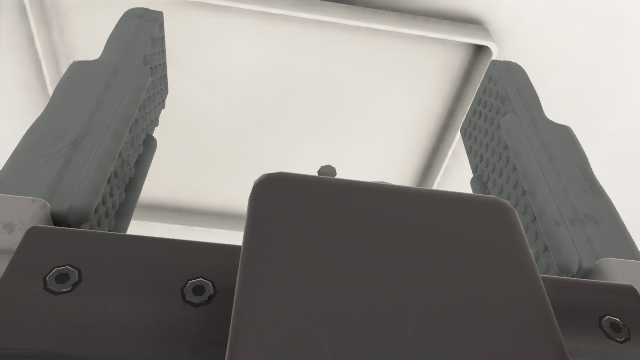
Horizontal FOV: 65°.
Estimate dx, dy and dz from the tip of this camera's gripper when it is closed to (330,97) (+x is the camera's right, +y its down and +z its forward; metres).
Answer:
(0.005, -0.018, 0.151)

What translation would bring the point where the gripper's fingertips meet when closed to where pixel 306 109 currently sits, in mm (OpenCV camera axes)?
(-10, -12, 158)

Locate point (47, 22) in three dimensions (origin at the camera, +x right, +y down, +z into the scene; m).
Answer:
(-0.145, -0.084, 0.269)

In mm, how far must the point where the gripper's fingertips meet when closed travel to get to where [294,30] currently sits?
131

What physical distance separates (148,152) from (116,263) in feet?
0.222

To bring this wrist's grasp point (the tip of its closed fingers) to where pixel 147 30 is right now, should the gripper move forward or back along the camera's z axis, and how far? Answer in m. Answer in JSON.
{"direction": "back", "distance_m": 0.023}

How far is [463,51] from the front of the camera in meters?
0.283

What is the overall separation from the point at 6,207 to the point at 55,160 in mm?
13

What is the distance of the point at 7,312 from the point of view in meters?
0.063

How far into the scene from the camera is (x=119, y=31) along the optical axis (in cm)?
12.8

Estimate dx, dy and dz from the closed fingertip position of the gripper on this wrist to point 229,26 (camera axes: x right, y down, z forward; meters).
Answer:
(-0.051, -0.051, 0.119)

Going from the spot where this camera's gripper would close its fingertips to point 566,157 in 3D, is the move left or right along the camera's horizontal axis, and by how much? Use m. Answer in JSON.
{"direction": "right", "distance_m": 0.057}

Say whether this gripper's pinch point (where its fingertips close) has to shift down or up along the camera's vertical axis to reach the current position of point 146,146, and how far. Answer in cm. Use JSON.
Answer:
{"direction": "down", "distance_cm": 2.3}

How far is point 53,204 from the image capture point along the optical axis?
8.8 cm

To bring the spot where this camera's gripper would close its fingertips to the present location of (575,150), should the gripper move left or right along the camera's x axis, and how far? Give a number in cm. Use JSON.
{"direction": "right", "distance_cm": 6.0}

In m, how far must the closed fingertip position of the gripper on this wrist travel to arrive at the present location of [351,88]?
0.149

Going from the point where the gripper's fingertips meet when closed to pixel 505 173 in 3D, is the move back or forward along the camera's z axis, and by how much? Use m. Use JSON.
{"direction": "back", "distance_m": 0.024}

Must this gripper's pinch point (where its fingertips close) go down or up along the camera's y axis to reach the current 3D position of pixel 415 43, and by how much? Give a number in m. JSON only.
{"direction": "up", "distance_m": 0.044}

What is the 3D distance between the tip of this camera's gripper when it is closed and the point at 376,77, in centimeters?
14.7
